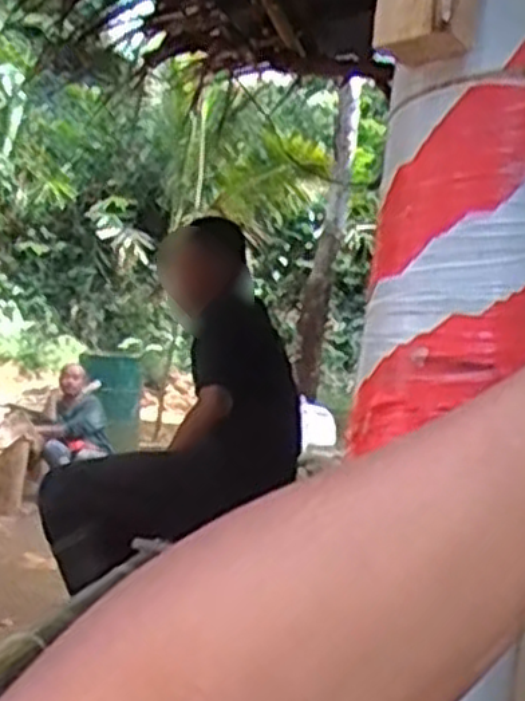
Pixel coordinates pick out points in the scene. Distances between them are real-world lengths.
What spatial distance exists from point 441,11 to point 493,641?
1.175 ft

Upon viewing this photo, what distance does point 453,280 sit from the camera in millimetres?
528

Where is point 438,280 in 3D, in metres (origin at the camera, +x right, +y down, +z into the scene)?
(0.098, -0.039, 0.532)

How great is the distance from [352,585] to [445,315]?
306 millimetres

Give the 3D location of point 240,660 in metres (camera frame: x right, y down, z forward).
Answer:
(-0.005, 0.076, 0.232)

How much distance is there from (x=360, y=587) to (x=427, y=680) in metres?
0.031

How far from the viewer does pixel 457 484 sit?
256 mm

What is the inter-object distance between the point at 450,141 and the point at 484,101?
2.8 cm

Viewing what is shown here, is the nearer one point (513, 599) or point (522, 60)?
point (513, 599)

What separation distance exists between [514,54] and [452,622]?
381 mm

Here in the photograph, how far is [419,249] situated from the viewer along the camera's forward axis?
1.787 feet

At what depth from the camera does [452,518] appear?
25.3 centimetres

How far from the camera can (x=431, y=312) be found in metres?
0.529

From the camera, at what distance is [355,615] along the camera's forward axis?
240mm

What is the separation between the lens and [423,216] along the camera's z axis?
55.2cm

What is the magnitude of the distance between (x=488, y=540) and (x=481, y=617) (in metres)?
0.020

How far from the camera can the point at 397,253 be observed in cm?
55.4

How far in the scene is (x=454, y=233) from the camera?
0.529 meters

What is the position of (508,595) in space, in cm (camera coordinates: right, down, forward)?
(6.6, 6.6, 25.5)
